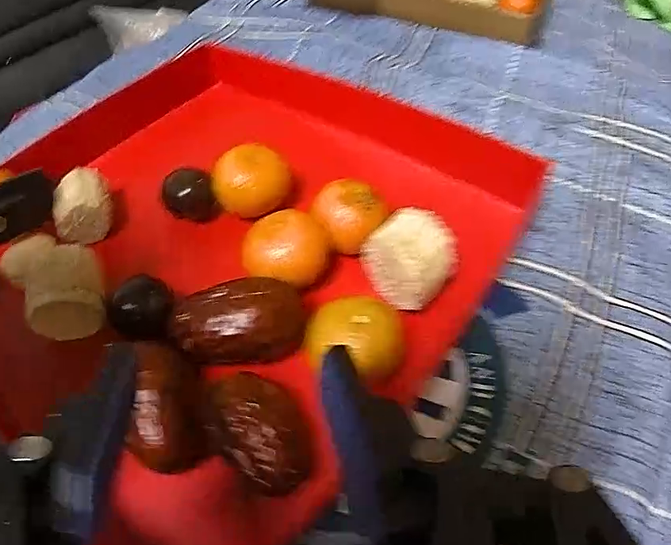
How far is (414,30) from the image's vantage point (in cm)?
35.2

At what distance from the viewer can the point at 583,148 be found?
9.80 inches

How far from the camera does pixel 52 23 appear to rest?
833 millimetres

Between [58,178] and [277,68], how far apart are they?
0.15m

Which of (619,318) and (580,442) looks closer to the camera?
(580,442)

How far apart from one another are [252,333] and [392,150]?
0.14 meters

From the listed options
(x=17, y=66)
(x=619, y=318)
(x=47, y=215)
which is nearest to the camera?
(x=47, y=215)

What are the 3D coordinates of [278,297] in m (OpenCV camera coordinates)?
(-0.020, 0.009, 0.170)

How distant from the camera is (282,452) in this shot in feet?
0.46

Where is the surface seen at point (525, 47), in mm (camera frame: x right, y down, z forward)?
(158, -168, 334)

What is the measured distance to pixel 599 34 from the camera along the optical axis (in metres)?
0.38

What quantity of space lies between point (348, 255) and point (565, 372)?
4.20 inches

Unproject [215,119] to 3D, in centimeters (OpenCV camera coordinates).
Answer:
(-7.3, -9.6, 28.7)

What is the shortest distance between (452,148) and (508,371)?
4.49 inches

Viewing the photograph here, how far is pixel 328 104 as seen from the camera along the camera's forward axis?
268 mm

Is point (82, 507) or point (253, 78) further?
point (253, 78)

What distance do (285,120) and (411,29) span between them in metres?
0.15

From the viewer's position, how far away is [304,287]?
0.19m

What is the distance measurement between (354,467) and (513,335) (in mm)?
125

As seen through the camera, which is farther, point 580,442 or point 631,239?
point 631,239

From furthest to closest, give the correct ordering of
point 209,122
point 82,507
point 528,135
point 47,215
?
point 209,122
point 528,135
point 47,215
point 82,507

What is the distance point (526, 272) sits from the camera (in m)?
0.21

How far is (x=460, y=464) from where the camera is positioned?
78mm
